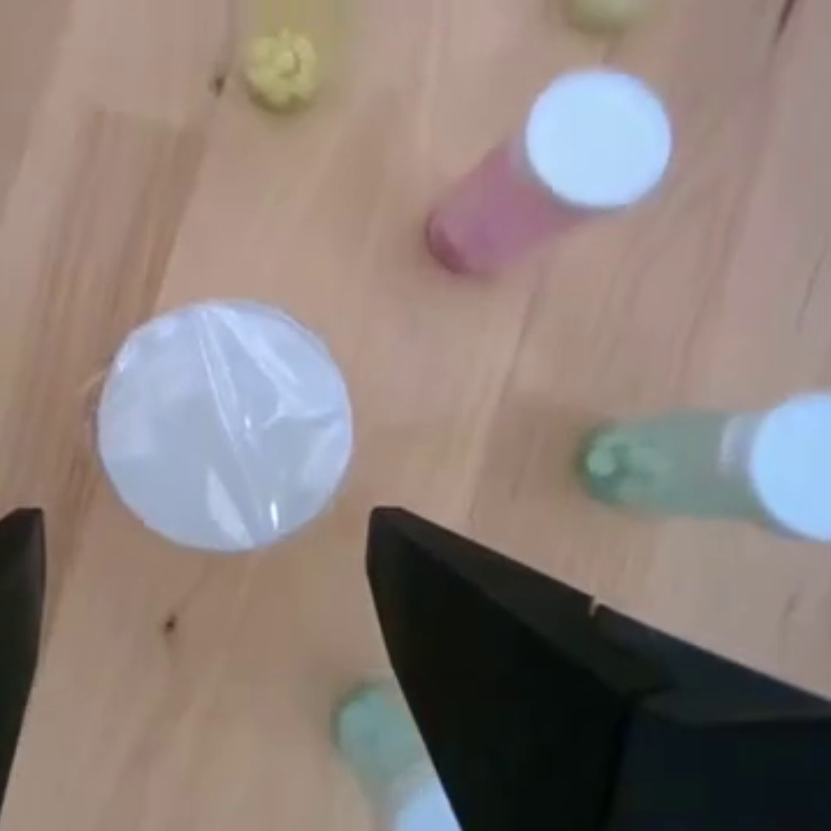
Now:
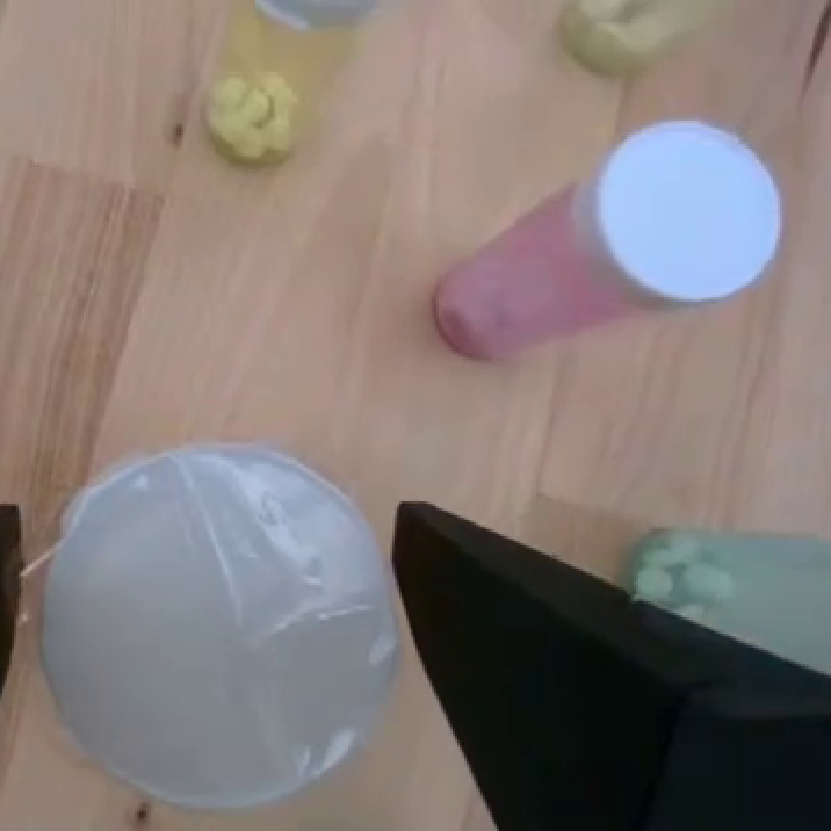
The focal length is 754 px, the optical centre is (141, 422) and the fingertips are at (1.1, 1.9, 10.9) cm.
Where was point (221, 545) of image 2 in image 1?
[227, 363]
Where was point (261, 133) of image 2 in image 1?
[287, 83]
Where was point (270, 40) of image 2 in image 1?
[288, 8]
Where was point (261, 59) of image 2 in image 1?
[285, 22]
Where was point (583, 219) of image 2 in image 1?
[519, 147]
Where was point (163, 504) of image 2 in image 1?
[188, 340]
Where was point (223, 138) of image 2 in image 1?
[257, 87]
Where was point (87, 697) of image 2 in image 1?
[131, 470]
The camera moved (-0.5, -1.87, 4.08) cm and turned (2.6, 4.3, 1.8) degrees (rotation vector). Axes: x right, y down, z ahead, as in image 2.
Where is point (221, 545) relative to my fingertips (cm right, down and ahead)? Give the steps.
Match in image 1: (227, 363)
Lens distortion: small
Corrected for the turn = (227, 363) rotated by (-2.6, -4.3, -1.8) degrees = (169, 396)
Disparity in y = 396 − 545 = -149 px
Pixels from centre = 396 − 422 = -26 px
Depth = (focal length × move down − pixels from centre × move ahead) / disparity = (754 × (-1.87) − (-26) × 4.08) / (-149) = (-1409.98 − (-106.08)) / (-149) = -1303.9 / (-149) = 8.8 cm
Right of the camera = (x − centre x) × depth / focal length = (221 − 141) × 8.8 / 754 = 0.9 cm
Down from the camera = (y − centre y) × depth / focal length = (545 − 422) × 8.8 / 754 = 1.4 cm
Offset = (right, down, depth) − fingertips = (0.9, 1.4, 8.8) − (1.1, 1.9, 10.9) = (-0.2, -0.5, -2.1) cm
Between the fingers? maybe
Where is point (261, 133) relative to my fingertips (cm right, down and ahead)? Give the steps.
Match in image 1: (287, 83)
Lens distortion: small
Corrected for the turn = (287, 83) rotated by (-2.6, -4.3, -1.8) degrees = (217, 123)
Disparity in x = 217 − 261 = -44 px
Pixels from centre = 217 − 141 = 76 px
Depth = (focal length × move right − pixels from centre × move ahead) / disparity = (754 × (-0.5) − 76 × 4.08) / (-44) = (-377 − 310.08) / (-44) = -687.08 / (-44) = 15.6 cm
Right of the camera = (x − centre x) × depth / focal length = (261 − 141) × 15.6 / 754 = 2.5 cm
Down from the camera = (y − centre y) × depth / focal length = (133 − 422) × 15.6 / 754 = -6.0 cm
Offset = (right, down, depth) − fingertips = (2.5, -6.0, 15.6) − (1.1, 1.9, 10.9) = (1.4, -7.9, 4.7) cm
Between the fingers? no
